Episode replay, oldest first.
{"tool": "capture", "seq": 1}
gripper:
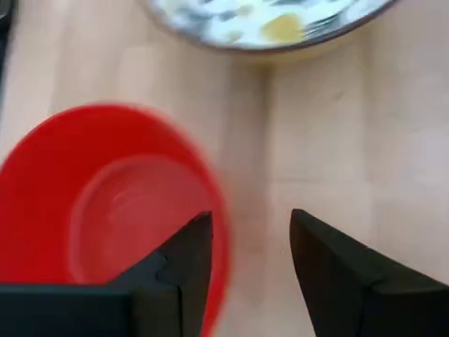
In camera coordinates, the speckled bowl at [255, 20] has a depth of 15 cm.
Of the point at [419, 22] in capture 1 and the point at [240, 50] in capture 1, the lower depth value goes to the point at [240, 50] in capture 1.
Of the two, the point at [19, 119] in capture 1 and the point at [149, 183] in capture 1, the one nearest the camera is the point at [149, 183] in capture 1.
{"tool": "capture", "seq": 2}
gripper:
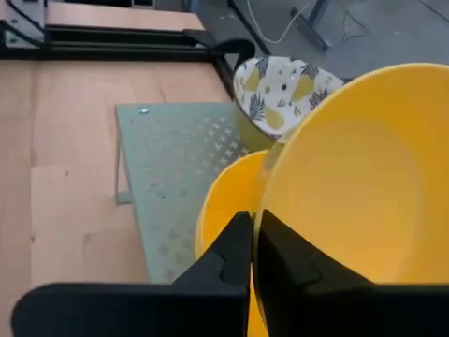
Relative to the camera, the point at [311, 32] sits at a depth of 281 cm.
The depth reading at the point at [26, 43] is 44 cm.
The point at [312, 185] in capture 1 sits 15 cm from the camera.
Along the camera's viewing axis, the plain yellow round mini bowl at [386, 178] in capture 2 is 15 cm out.
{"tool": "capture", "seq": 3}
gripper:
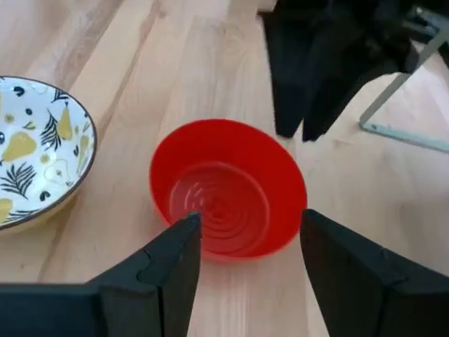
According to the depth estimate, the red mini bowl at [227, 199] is 26 cm from the camera.
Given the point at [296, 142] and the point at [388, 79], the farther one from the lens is the point at [388, 79].
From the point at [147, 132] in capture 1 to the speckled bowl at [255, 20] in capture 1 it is 8 cm.
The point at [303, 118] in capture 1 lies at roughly 15 cm from the camera.
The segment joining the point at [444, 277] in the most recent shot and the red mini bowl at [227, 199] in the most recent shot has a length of 20 cm.
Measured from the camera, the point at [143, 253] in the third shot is 7 cm away.
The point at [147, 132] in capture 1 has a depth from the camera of 15 cm.
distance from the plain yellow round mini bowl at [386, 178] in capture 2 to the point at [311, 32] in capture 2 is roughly 303 cm
